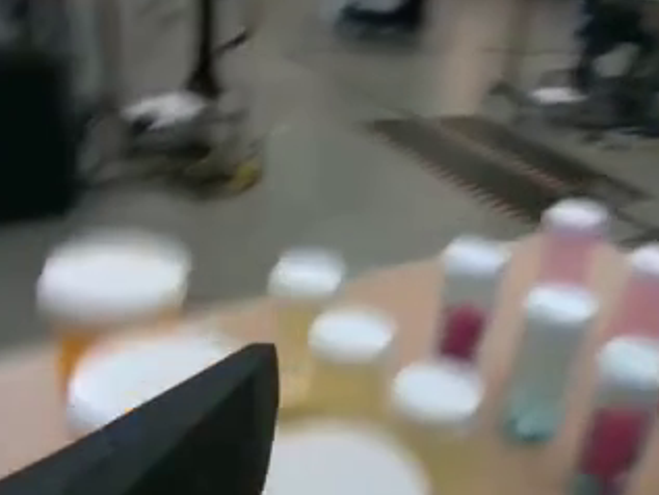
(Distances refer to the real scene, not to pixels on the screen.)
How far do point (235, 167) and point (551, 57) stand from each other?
298.5cm

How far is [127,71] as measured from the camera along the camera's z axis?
12.367 feet

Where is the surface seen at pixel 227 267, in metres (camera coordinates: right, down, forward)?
(-0.342, 0.069, 2.390)

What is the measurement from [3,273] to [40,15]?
1.099m

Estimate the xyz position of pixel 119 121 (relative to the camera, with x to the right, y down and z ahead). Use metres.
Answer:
(-0.969, -0.589, 3.307)

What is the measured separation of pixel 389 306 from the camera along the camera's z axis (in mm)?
356

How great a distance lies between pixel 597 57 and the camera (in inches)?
169.33

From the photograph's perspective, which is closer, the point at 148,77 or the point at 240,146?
the point at 240,146

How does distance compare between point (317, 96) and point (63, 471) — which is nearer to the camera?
point (63, 471)

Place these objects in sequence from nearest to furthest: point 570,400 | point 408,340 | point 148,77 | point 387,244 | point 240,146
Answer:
point 570,400, point 408,340, point 387,244, point 240,146, point 148,77

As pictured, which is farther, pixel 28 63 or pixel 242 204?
pixel 242 204

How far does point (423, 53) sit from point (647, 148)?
220.5 cm

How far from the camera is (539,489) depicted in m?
0.246

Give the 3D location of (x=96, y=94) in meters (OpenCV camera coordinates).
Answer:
(-1.080, -0.719, 3.333)

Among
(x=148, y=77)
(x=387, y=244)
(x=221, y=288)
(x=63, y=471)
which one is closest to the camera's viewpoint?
(x=63, y=471)

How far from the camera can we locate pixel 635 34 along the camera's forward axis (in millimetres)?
4174

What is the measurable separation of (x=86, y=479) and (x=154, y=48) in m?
4.193

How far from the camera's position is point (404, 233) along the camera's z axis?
2695 millimetres

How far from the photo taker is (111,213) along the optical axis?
2.676 m

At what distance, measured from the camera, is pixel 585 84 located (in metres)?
4.379

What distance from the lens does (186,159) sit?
3.180 metres

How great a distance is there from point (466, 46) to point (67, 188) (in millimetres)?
4105

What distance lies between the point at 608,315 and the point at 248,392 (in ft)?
1.041
